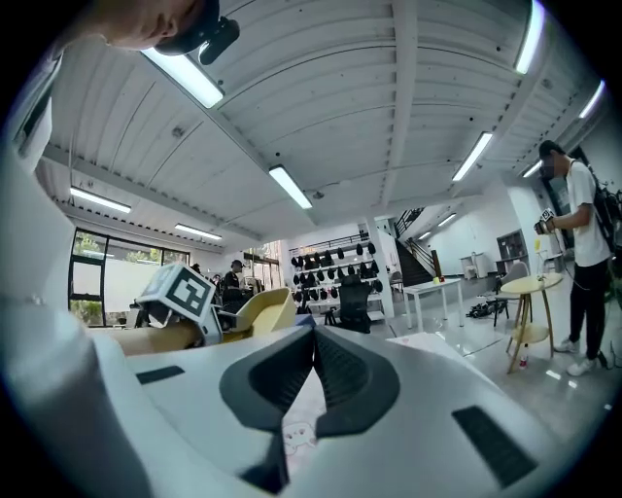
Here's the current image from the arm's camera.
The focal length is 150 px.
please estimate depth for point (321, 165)
223 centimetres
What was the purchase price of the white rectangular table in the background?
The photo cannot show that.
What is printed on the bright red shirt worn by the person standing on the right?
The shirt worn by the person standing on the right is white, not bright red.
Need depth of the point located at (260, 312) from the camera.
32 centimetres
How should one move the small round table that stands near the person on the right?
Clear any items from its top first, then lift it by its frame and keep it upright.
Is point (362, 324) at less than 300 centimetres from the camera? Return a boolean.
true
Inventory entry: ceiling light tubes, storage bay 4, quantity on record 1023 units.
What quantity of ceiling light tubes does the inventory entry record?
1023 units.
What's the distance to point (333, 223) from the camera position?
416 centimetres
